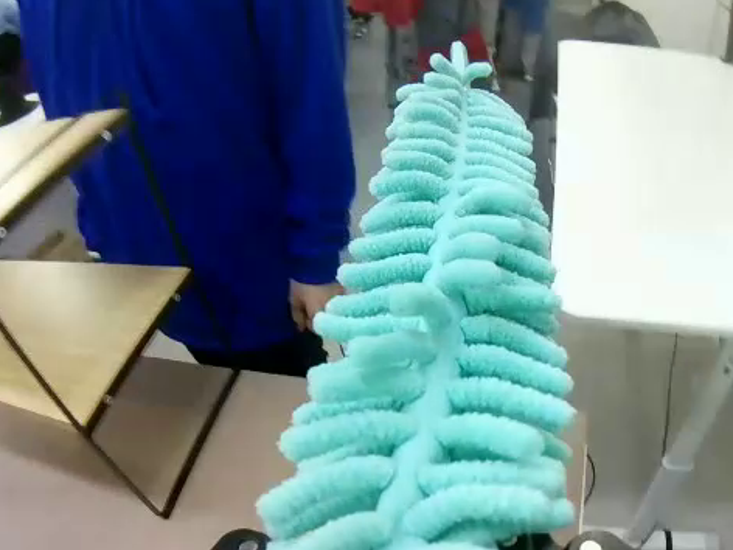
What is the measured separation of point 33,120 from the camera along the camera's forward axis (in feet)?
6.015

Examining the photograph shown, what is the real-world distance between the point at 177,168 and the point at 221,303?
0.224m

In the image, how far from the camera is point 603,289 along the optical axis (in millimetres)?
670

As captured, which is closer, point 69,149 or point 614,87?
point 69,149

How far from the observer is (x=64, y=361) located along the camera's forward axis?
473 mm

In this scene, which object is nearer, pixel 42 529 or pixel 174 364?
pixel 42 529

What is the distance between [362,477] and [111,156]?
2.360 ft

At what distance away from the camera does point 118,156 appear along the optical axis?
0.688 meters

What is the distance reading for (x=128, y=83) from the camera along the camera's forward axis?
0.607 metres

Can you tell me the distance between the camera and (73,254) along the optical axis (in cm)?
248.3

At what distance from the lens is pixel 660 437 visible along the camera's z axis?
4.300ft

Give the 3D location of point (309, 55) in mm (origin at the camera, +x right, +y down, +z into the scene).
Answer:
(-68, -252, 609)

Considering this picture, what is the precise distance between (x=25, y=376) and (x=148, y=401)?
191 millimetres

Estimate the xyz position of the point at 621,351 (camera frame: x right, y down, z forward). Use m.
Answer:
(0.770, 0.225, 1.558)

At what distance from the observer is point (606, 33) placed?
6.381 feet

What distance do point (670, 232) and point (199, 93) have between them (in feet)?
2.184

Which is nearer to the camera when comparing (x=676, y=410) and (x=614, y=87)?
(x=614, y=87)

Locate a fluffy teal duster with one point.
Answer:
(434, 386)
